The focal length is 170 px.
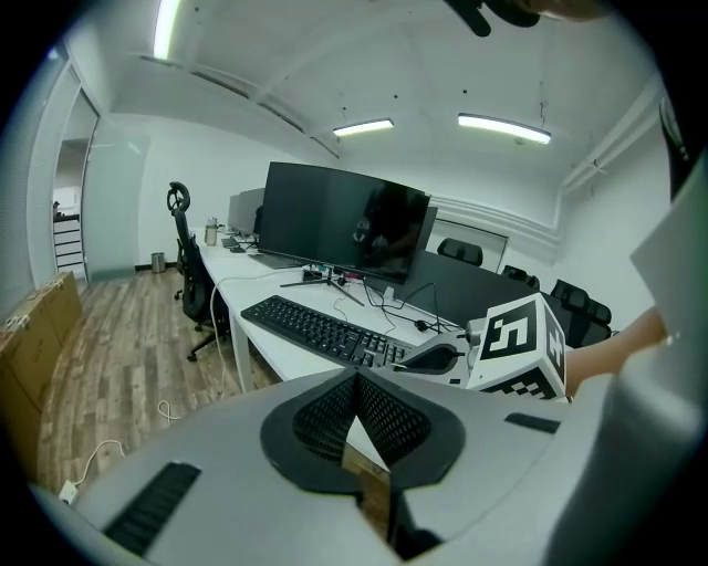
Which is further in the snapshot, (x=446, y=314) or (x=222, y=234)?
(x=222, y=234)

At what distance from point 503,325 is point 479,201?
3445mm

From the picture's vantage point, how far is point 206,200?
2043mm

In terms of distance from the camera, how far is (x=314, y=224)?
0.588 meters

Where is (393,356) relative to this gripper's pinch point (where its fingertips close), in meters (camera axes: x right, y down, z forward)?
(0.081, 0.100, 0.236)

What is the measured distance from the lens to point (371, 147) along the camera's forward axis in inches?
129.72

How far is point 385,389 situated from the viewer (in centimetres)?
8.0

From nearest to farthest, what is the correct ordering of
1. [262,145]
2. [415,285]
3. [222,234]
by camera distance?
1. [415,285]
2. [222,234]
3. [262,145]

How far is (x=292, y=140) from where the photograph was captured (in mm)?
2819

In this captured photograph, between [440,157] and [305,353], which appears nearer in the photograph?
[305,353]

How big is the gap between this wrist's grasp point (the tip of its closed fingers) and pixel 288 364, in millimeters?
237

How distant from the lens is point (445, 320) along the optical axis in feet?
2.033

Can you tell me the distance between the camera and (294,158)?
301.9 cm

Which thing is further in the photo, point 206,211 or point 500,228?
point 500,228

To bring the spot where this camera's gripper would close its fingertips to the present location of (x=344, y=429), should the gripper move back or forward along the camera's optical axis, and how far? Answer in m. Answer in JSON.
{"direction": "back", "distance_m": 0.023}

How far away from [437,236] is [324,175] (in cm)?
340.0

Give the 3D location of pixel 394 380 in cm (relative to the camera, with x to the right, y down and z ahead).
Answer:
(2.5, 5.6, 9.1)

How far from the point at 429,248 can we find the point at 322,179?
3.402 meters

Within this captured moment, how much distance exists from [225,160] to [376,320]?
3.513 metres

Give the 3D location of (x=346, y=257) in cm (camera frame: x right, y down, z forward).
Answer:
(-2.3, -11.2, 62.5)

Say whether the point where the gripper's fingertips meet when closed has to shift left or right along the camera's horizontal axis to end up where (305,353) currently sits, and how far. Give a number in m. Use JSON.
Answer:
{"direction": "left", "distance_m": 0.104}

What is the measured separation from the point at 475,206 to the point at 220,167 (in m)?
4.319

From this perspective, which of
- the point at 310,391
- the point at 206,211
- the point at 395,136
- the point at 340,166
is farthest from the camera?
the point at 340,166

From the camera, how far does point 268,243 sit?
617 mm

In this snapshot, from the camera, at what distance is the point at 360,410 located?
97mm

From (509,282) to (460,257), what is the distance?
0.757m

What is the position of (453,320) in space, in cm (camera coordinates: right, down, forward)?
(39.8, 13.4, 60.2)
